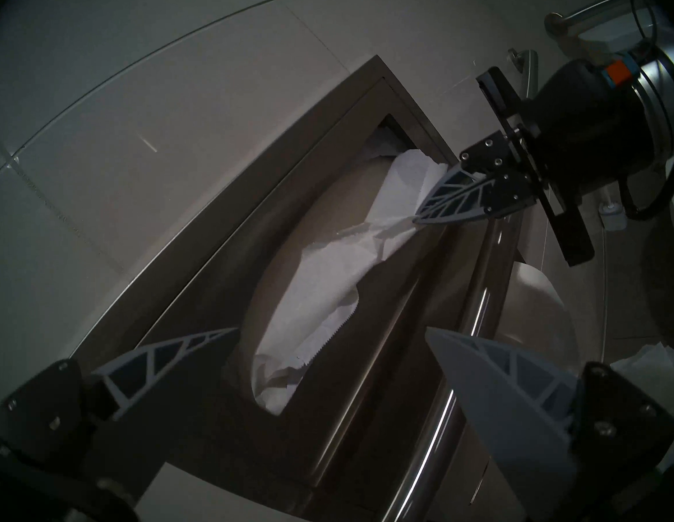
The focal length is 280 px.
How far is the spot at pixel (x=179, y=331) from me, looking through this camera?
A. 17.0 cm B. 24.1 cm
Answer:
A
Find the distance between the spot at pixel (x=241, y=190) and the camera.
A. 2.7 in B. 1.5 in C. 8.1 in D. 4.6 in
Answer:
C
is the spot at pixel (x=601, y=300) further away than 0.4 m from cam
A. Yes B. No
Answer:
A
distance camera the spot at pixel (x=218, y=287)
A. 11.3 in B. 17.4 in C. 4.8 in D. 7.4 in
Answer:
D
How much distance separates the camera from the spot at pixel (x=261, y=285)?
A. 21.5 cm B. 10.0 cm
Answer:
A
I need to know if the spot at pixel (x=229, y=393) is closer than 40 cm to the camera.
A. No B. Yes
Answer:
B
